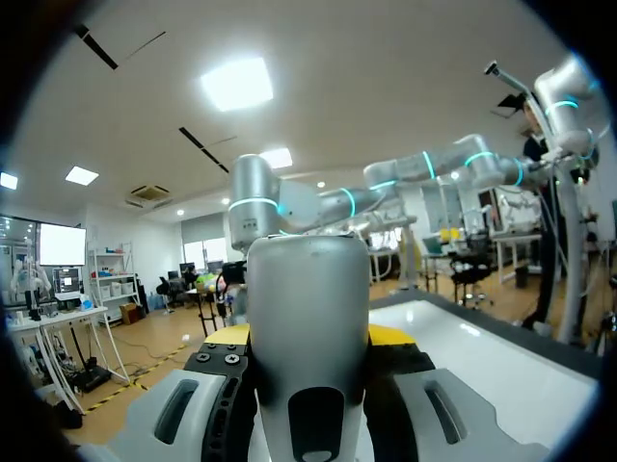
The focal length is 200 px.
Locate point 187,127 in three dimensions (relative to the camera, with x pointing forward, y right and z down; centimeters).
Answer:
(181.1, -148.0, -130.4)

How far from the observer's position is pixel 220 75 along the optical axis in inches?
46.80

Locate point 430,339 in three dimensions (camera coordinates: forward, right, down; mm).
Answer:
(370, 268, 233)

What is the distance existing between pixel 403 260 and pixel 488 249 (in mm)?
1360

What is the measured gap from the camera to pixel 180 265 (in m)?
4.679

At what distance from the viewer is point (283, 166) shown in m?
3.668

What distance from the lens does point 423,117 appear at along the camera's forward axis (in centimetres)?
229.9

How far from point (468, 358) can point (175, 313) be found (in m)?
4.939

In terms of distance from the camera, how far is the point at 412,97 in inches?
73.63

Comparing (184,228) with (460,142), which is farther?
(184,228)

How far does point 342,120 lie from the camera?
7.912ft

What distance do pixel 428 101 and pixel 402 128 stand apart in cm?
74.4

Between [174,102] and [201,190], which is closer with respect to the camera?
[174,102]

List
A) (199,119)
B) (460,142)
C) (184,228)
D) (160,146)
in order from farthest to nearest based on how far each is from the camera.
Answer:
(184,228) → (160,146) → (199,119) → (460,142)

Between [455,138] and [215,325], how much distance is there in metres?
4.832

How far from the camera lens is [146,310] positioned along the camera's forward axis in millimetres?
3354

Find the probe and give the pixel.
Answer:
(308, 318)

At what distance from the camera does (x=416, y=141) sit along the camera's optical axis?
3036 mm
